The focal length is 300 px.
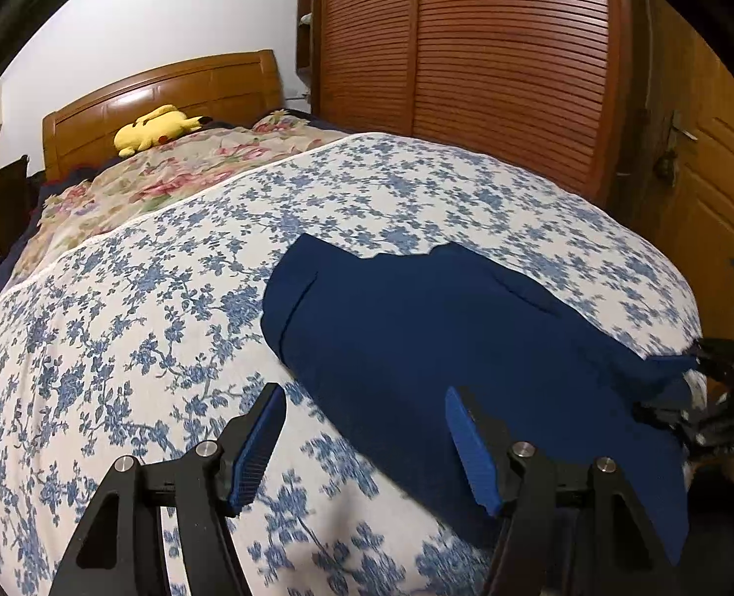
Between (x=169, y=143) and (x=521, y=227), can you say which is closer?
(x=521, y=227)

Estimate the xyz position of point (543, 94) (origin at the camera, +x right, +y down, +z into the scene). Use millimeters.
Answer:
(445, -525, 547)

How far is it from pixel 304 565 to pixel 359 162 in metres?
0.672

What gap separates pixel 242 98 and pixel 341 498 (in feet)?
6.099

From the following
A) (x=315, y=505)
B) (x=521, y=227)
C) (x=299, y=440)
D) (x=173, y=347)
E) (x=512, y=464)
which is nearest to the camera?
(x=512, y=464)

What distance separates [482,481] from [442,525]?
10.2 cm

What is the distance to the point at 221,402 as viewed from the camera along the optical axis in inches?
7.98

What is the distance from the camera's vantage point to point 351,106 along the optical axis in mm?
1151

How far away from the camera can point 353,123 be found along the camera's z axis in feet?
3.898

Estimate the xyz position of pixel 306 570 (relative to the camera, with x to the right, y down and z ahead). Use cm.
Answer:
(-3.3, 14.5, 11.2)

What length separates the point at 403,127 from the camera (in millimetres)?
981

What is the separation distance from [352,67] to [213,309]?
1264 millimetres

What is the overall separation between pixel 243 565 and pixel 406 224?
1.418ft

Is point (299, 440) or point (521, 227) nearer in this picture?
point (299, 440)

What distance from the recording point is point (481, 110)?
71.8 cm

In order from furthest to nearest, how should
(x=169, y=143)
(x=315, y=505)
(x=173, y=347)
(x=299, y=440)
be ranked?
(x=169, y=143), (x=173, y=347), (x=299, y=440), (x=315, y=505)

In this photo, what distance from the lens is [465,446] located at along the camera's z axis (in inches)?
3.51

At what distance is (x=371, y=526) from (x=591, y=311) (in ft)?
1.032

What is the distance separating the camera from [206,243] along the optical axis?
40.0cm

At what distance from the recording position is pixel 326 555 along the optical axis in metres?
0.120

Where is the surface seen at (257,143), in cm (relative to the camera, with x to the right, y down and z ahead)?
(-40.8, -58.8, 98.6)

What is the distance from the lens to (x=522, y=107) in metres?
0.613

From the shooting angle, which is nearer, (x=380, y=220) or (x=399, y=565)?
(x=399, y=565)
